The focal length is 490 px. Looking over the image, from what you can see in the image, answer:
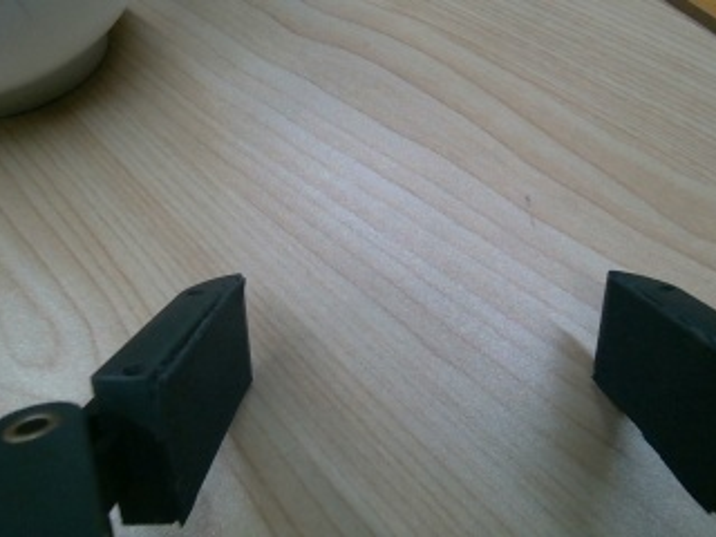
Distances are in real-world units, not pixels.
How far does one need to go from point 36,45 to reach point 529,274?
130 millimetres

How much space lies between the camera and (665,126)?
0.445 ft

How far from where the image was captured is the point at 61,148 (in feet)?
0.456

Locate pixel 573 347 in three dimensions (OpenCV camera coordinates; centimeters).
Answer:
(4.8, 1.8, 10.5)

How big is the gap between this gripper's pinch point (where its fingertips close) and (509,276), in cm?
2.2

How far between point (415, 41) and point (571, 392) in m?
0.118

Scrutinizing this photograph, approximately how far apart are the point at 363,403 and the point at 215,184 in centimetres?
7.0

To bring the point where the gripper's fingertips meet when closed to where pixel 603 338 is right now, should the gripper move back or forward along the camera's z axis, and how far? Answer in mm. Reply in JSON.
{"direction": "back", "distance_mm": 25}

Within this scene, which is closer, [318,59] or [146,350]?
[146,350]

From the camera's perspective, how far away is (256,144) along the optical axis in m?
0.137

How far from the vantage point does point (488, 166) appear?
0.131 metres

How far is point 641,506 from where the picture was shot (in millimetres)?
89

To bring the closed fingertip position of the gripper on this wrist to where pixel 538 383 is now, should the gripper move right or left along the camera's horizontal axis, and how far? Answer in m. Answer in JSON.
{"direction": "right", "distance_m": 0.023}

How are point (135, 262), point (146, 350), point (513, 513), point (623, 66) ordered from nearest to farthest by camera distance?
1. point (146, 350)
2. point (513, 513)
3. point (135, 262)
4. point (623, 66)

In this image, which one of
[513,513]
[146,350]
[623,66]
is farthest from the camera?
[623,66]

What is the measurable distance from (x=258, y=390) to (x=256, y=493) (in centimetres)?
2.0

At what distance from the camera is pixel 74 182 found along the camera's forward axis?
133 millimetres

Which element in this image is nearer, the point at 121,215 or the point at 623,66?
the point at 121,215

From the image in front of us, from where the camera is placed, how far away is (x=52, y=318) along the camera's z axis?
114 millimetres

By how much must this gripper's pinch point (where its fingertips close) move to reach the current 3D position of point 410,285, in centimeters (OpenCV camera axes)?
(-0.2, -0.2, 0.2)

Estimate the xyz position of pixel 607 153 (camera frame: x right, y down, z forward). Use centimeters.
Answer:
(7.0, -3.2, 13.2)

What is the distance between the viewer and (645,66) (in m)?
0.149

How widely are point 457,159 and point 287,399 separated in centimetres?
7.7

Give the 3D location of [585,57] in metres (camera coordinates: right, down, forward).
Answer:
(0.073, -0.068, 0.151)

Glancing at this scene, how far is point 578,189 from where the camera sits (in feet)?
0.413

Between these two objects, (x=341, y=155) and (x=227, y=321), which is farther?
(x=341, y=155)

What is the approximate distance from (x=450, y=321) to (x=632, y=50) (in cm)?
11.6
